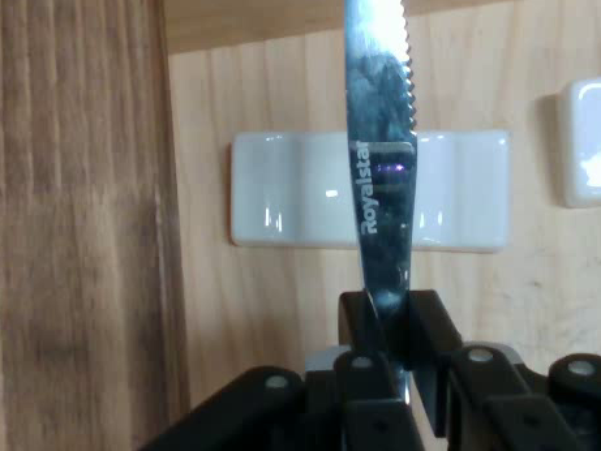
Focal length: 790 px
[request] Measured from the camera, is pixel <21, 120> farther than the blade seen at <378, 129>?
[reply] Yep.
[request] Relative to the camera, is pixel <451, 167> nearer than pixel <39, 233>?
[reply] Nope.
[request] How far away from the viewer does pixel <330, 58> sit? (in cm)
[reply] 32.2 centimeters.
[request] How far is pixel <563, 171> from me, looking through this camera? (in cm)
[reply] 29.6 centimeters.
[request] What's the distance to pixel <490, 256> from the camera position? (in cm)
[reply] 30.0 centimeters.
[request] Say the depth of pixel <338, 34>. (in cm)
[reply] 32.2 centimeters.
